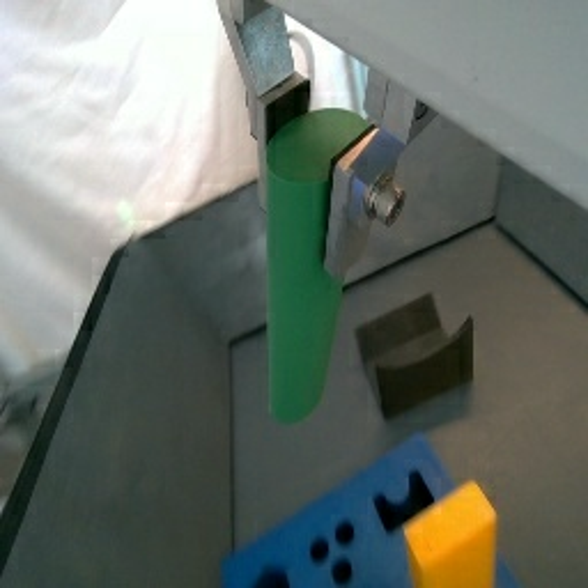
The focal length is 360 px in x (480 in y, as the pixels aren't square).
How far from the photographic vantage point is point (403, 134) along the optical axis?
0.097 m

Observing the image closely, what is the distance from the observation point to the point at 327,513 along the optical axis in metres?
0.355

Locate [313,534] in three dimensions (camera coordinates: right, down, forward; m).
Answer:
(0.026, 0.173, 0.347)

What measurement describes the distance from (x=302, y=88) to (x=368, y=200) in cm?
4.9

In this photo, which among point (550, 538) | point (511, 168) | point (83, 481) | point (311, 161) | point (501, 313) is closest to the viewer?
point (311, 161)

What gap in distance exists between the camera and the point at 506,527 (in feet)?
1.130

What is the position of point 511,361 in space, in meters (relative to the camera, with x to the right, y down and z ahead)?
(0.284, 0.062, 0.452)

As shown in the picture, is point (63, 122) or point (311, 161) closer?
point (311, 161)

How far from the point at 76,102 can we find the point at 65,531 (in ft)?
1.930

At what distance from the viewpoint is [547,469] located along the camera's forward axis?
0.363 m

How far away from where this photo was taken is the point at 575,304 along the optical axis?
0.473 meters

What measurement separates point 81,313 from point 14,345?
7.38 inches

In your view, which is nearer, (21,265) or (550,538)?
(550,538)

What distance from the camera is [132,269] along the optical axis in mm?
610

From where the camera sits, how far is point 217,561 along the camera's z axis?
0.392m

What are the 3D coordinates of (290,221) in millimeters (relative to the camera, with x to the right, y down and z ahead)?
(1, -20, 126)

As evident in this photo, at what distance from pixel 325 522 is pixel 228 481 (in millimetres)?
162

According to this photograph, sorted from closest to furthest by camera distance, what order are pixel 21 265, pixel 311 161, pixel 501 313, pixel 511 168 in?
pixel 311 161 → pixel 501 313 → pixel 511 168 → pixel 21 265

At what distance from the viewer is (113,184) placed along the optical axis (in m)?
0.735

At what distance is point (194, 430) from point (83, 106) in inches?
20.39

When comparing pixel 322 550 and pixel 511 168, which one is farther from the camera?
pixel 511 168

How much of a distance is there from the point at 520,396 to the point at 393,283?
0.241 m

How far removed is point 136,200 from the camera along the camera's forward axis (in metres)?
0.752
